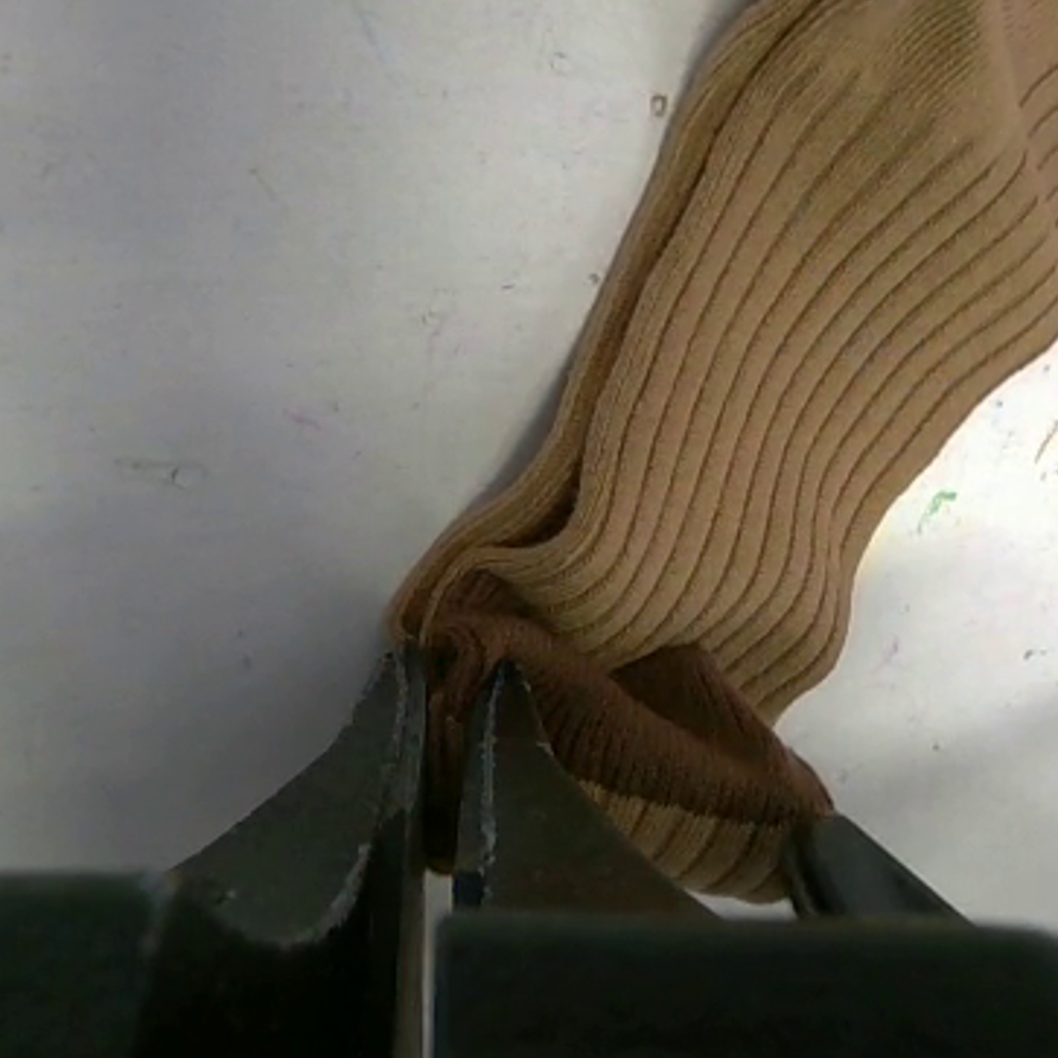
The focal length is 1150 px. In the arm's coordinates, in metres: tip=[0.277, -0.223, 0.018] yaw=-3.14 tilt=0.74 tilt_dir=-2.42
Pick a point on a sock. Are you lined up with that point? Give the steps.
Sock: at (1001, 30)
Where the gripper would land, going straight down: (420, 650)
Error right in the image ≈ 0.084 m
Error up in the image ≈ 0.079 m
Image right, in the arm's axes = (cos(yaw), sin(yaw)) = (cos(-3.14), sin(-3.14)) = (-1.000, -0.002)
Image up, in the arm's axes = (-sin(yaw), cos(yaw)) = (0.002, -1.000)
Move = error right × image right + error up × image up = 0.084 × (-1.000, -0.002) + 0.079 × (0.002, -1.000) = (-0.084, -0.079) m
Target = tip + move = (0.277, -0.223) + (-0.084, -0.079) = (0.193, -0.302) m
Distance to move = √((-0.084)² + (-0.079)²) = 0.115 m
Lined up (within 0.02 m)? 0.115 ≥ 0.02, so no
